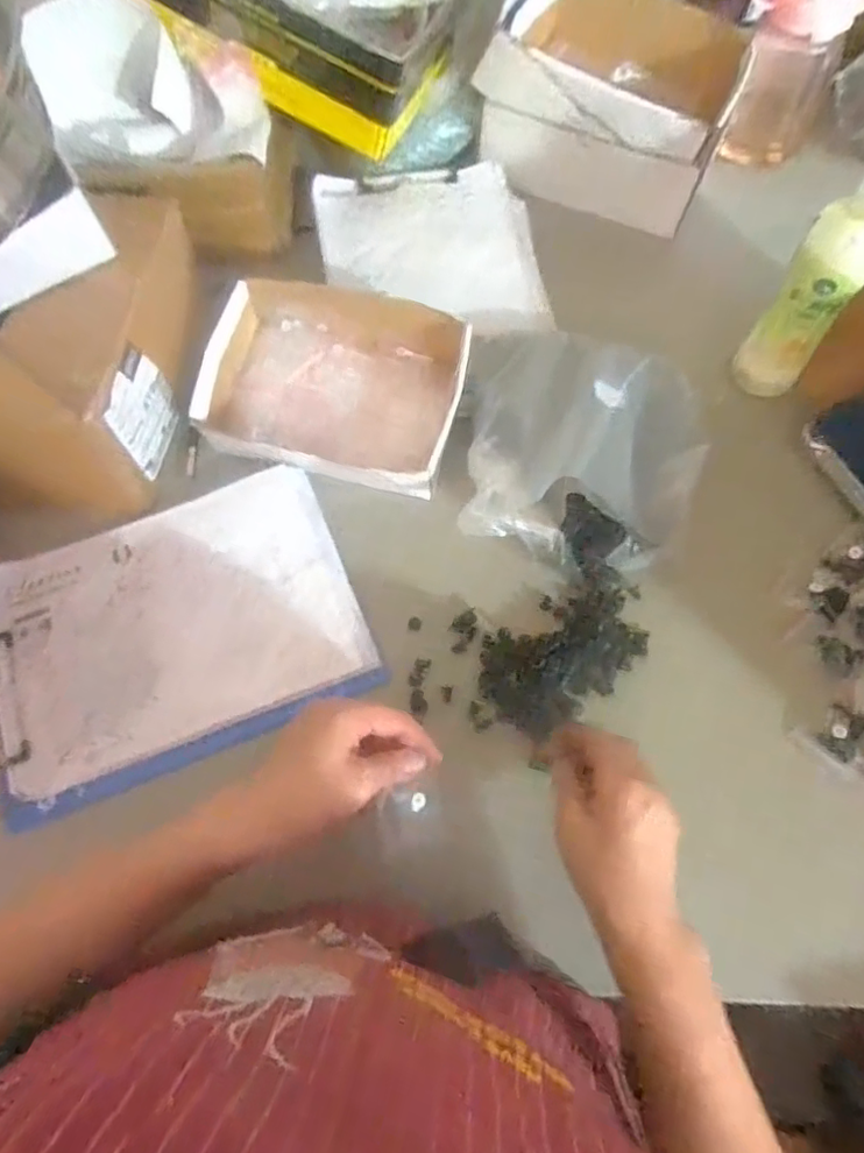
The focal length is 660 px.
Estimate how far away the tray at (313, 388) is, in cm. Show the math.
Edge pixels: (204, 349), (456, 410)
Physical size ≈ 24.2 cm
Apparent size = √((456 - 204)² + (410 - 349)²) = 259 px
Distance = focal length × physical size / apparent size = 660 × 24.2 / 259 = 61.7 cm
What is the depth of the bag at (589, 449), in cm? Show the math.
Edge pixels: (467, 452), (707, 452)
Physical size ≈ 20.5 cm
Apparent size = 707 - 467 = 240 px
Distance = focal length × physical size / apparent size = 660 × 20.5 / 240 = 56.4 cm
